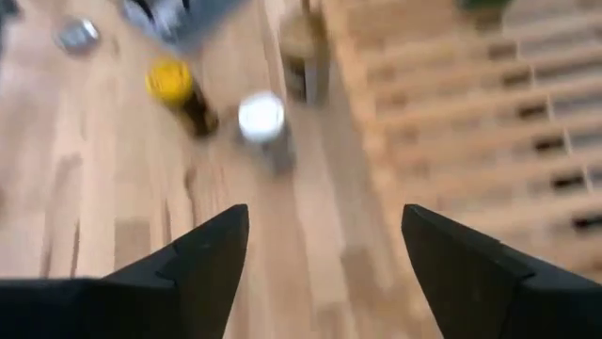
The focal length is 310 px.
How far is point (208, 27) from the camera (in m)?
0.461
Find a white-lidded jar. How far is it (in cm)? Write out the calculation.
Position in the image: (264, 127)
Endpoints: (244, 139), (289, 128)
Apparent size = sqrt((289 - 244)**2 + (139 - 128)**2) = 46 px
Real size ~ 4.6 cm
Distance = focal length * real size / apparent size = 310 * 4.6 / 46 = 31.0 cm
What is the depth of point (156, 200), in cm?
38.3
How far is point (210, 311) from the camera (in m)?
0.072
